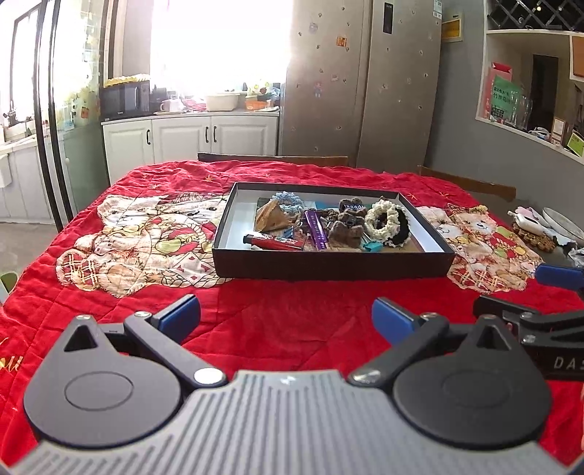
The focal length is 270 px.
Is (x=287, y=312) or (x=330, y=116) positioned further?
(x=330, y=116)

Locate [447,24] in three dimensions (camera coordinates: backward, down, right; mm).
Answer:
(-1120, -1325, 1010)

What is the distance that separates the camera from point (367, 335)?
0.258 meters

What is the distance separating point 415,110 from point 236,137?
1.191 m

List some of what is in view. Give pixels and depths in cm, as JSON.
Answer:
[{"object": "black tray", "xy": [329, 265], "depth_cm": 31.9}, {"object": "red lighter", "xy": [274, 242], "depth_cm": 36.4}, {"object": "red-quilted bench", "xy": [277, 329], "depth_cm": 26.2}]

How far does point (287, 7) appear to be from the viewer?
3.567 feet

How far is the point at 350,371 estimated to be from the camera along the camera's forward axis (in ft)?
0.727

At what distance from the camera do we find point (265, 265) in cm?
31.4

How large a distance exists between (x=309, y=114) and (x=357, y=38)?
535 mm

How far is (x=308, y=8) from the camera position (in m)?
1.077

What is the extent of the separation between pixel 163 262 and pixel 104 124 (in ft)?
6.531

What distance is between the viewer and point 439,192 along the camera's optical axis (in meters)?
0.641

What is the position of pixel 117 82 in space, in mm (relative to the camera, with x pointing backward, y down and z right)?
(-1491, -1115, -1277)

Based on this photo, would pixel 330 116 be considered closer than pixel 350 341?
No

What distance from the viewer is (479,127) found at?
43.39 inches

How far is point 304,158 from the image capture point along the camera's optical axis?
81.6 centimetres

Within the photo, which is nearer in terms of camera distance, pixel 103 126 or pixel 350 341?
pixel 350 341

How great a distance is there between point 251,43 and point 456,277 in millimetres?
2250
